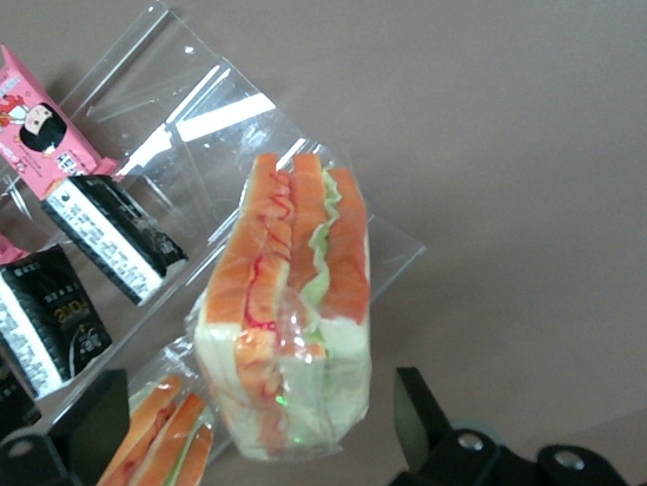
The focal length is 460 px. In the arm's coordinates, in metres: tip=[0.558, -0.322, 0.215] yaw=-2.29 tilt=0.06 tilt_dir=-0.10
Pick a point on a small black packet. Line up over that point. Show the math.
Small black packet: pixel (91, 207)
Going straight down, the gripper lands at: (265, 372)
Offset right in the image ≈ -0.097 m
Offset up in the image ≈ 0.053 m
Image right, in the arm's axes = (cos(yaw), sin(yaw)) = (cos(-2.29), sin(-2.29)) = (-0.659, -0.752)
Image up, in the arm's axes = (-sin(yaw), cos(yaw)) = (0.752, -0.659)
Move = offset right · image right + offset up · image up = -0.097 · (-0.659, -0.752) + 0.053 · (0.752, -0.659) = (0.104, 0.038) m
New position = tip + move = (0.558, -0.322) + (0.104, 0.038) = (0.662, -0.284) m
Distance to move = √(0.104² + 0.038²) = 0.111 m
Lined up already (within 0.02 m)? 0.111 ≥ 0.02, so no
